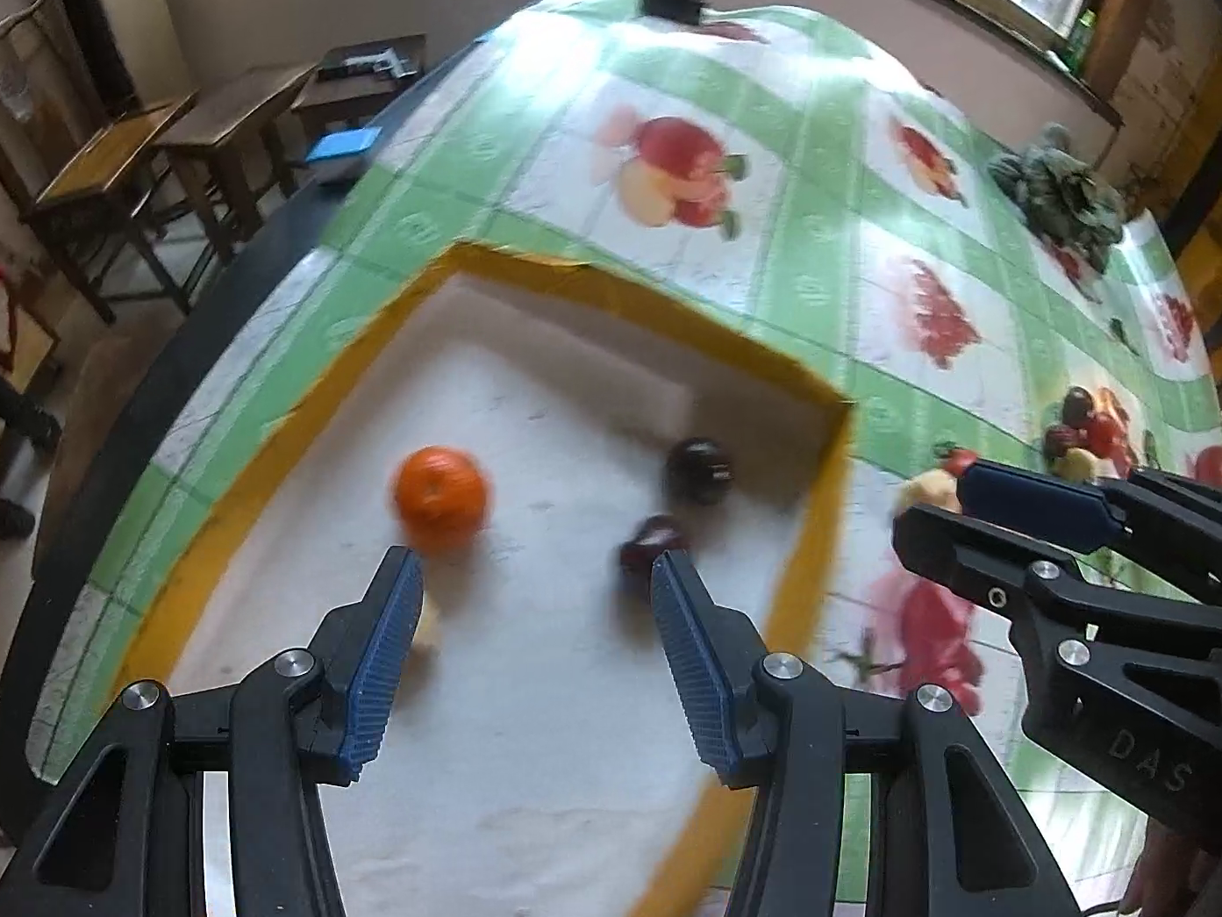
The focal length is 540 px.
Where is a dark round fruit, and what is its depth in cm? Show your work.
Location: (699, 464)
Edges: (699, 437), (699, 504)
Size in pixels = 504 - 437 = 67 px
Real size ≈ 2.5 cm
Depth = focal length × real size / size in pixels = 540 × 2.5 / 67 = 20.1 cm
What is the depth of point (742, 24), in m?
0.338
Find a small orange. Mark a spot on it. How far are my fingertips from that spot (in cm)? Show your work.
Where the fingertips would meet: at (534, 574), depth ≈ 13.1 cm
Small orange: at (441, 488), depth ≈ 17.7 cm
Ahead = object depth - fingertip depth = 17.7 - 13.1 = 4.6 cm
Right of the fingertips ≈ -3.1 cm
Down from the fingertips ≈ -1.7 cm
Distance = √(ahead² + right² + down²) = √(4.6² + (-3.1)² + (-1.7)²) = 5.8 cm
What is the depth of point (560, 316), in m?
0.238
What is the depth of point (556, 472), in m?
0.213
